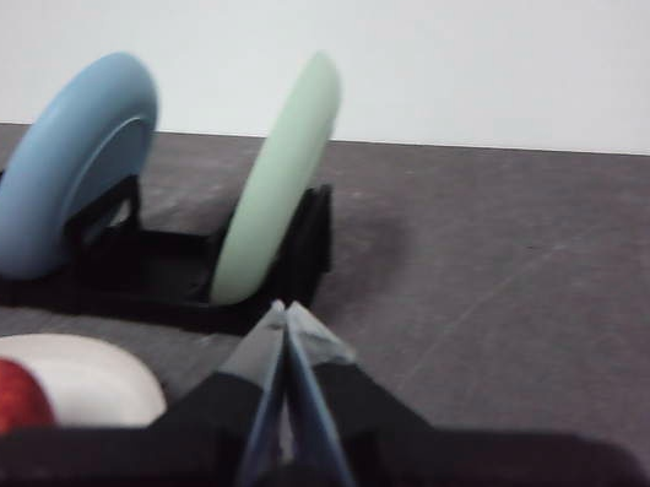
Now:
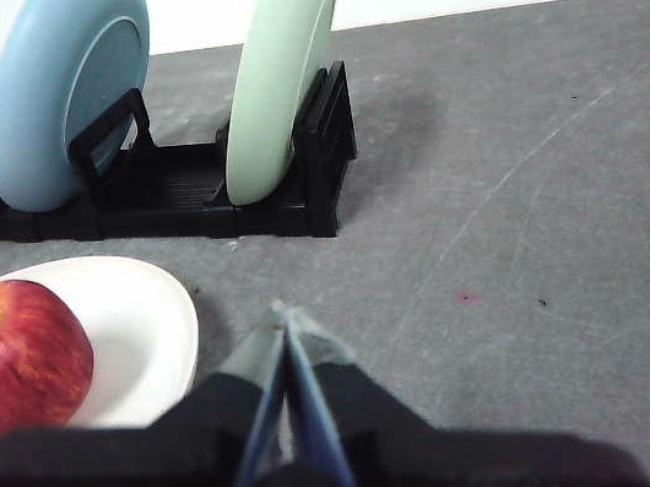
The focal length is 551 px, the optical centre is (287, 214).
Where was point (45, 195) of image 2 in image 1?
[32, 267]
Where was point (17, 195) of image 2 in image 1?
[5, 265]
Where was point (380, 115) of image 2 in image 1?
[356, 232]
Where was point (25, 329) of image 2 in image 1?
[4, 411]
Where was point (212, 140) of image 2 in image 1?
[198, 232]
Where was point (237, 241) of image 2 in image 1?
[209, 338]
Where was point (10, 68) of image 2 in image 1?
[32, 152]
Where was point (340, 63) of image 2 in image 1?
[327, 186]
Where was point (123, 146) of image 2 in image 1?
[110, 224]
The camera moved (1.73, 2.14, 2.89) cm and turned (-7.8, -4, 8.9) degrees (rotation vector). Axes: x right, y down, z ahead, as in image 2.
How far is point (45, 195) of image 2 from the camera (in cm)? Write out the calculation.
Match in image 1: (32, 267)
Lens distortion: small
Corrected for the turn = (32, 267) rotated by (7.8, 4, -8.9) degrees = (84, 226)
Shift in x = 84 − 45 = 39 px
Pixels from centre = 84 − 287 = -203 px
Depth = (focal length × move right − pixels from centre × move ahead) ÷ shift = (551 × 1.73 − (-203) × 2.89) ÷ 39 = (953.23 − (-586.67)) ÷ 39 = 1539.9 ÷ 39 = 39.5 cm
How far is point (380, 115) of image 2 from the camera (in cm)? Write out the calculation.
Match in image 1: (356, 232)
Lens distortion: small
Corrected for the turn = (356, 232) rotated by (7.8, 4, -8.9) degrees = (392, 143)
Shift in y = 143 − 115 = 28 px
Pixels from centre = 143 − 214 = -71 px
Depth = (focal length × move down − pixels from centre × move ahead) ÷ shift = (551 × 2.14 − (-71) × 2.89) ÷ 28 = (1179.14 − (-205.19)) ÷ 28 = 1384.33 ÷ 28 = 49.4 cm
